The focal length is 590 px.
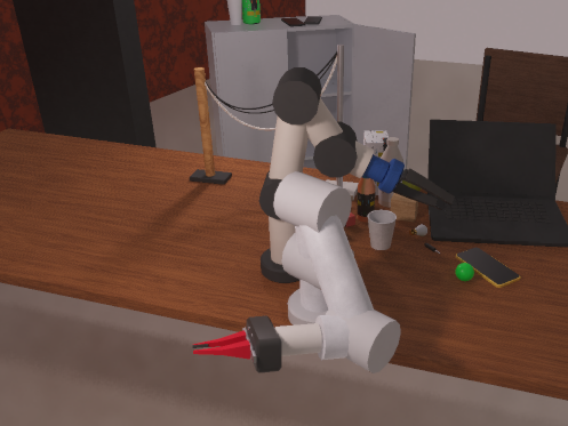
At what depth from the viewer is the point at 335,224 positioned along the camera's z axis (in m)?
1.005

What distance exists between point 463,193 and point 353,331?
2.541 ft

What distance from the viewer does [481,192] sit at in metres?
1.566

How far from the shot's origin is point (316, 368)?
204.1cm

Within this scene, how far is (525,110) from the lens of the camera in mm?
2542

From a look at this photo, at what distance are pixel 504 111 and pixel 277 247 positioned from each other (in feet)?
5.772

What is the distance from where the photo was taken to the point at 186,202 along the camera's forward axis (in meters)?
1.624

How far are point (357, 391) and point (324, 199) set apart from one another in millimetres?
1151

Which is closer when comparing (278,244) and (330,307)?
(330,307)

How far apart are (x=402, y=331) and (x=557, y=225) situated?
22.76 inches

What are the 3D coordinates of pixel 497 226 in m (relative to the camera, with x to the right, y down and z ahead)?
(0.532, 0.035, 1.422)

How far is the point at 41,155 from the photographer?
1943mm

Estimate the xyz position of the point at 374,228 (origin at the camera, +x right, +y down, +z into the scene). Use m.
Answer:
(0.209, 0.037, 1.345)

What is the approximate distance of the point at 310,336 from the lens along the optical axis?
948 mm

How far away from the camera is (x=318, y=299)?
1.112 m
